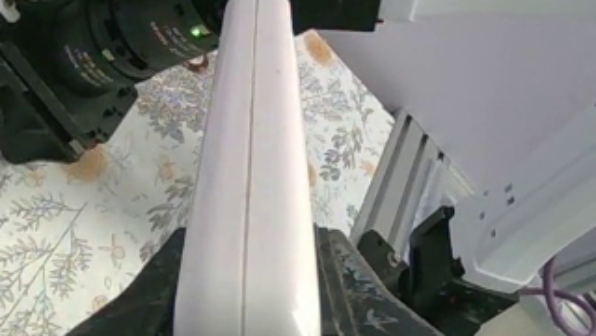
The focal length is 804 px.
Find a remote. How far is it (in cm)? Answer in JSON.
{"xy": [248, 156], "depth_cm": 11.7}
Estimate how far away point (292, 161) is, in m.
0.12
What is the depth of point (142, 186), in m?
0.60
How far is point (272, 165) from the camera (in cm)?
11.5
